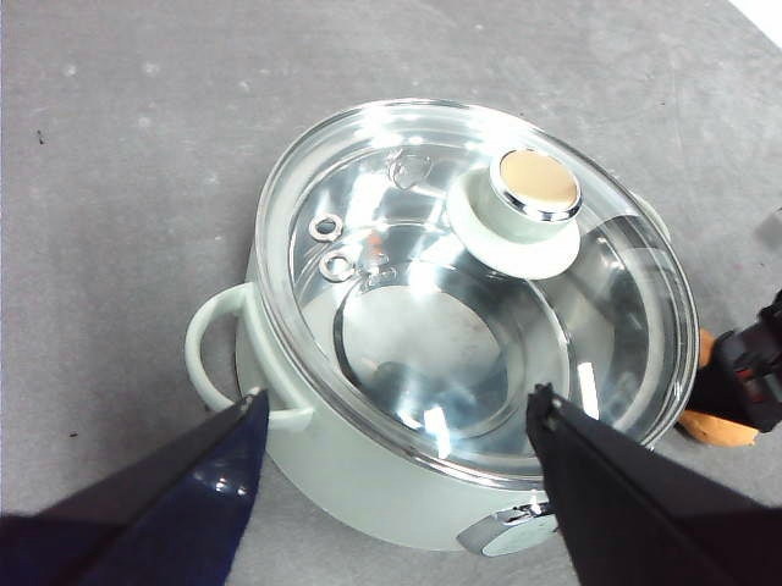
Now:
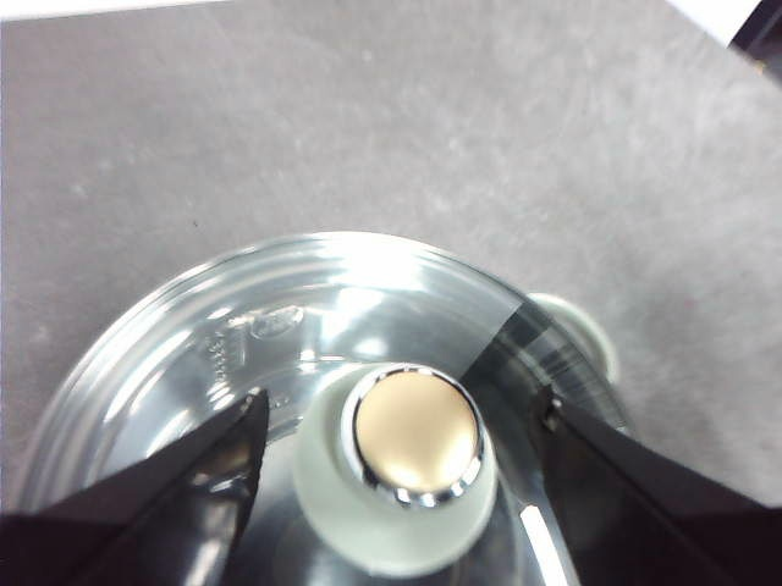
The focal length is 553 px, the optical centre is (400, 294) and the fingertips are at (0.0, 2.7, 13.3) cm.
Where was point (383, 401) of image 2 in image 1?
[518, 162]
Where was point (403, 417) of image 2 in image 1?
[532, 173]
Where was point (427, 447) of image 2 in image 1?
[548, 190]
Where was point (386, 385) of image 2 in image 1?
[520, 155]
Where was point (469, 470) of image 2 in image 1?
[574, 207]
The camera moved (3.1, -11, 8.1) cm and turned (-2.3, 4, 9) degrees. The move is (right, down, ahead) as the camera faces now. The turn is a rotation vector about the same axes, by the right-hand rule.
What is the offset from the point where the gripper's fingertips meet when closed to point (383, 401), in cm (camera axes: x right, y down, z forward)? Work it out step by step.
In image 1: (518, 162)
Lens distortion: small
Corrected for the turn = (518, 162) rotated by (2.3, -4, -9) degrees = (456, 126)
Shift in y = 126 − 401 = -275 px
Pixels from centre = 126 − 294 = -168 px
Depth = (focal length × move down − pixels from centre × move ahead) / shift = (553 × (-11) − (-168) × 8.1) / (-275) = (-6083 − (-1360.8)) / (-275) = -4722.2 / (-275) = 17.2 cm
Right of the camera = (x − centre x) × depth / focal length = (383 − 400) × 17.2 / 553 = -0.5 cm
Down from the camera = (y − centre y) × depth / focal length = (401 − 294) × 17.2 / 553 = 3.3 cm
From the fingertips = (right, down, depth) − fingertips = (-0.5, 3.3, 17.2) − (0.0, 2.7, 13.3) = (-0.5, 0.6, 3.9) cm
Would the fingertips close on that exact spot? no
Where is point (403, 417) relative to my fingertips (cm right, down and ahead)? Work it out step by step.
In image 1: (532, 173)
Lens distortion: small
Corrected for the turn = (532, 173) rotated by (2.3, -4, -9) degrees = (471, 135)
Shift in y = 135 − 417 = -282 px
Pixels from centre = 135 − 294 = -159 px
Depth = (focal length × move down − pixels from centre × move ahead) / shift = (553 × (-11) − (-159) × 8.1) / (-282) = (-6083 − (-1287.9)) / (-282) = -4795.1 / (-282) = 17.0 cm
Right of the camera = (x − centre x) × depth / focal length = (403 − 400) × 17.0 / 553 = 0.1 cm
Down from the camera = (y − centre y) × depth / focal length = (417 − 294) × 17.0 / 553 = 3.8 cm
From the fingertips = (right, down, depth) − fingertips = (0.1, 3.8, 17.0) − (0.0, 2.7, 13.3) = (0.1, 1.1, 3.7) cm
Would the fingertips close on that exact spot? no
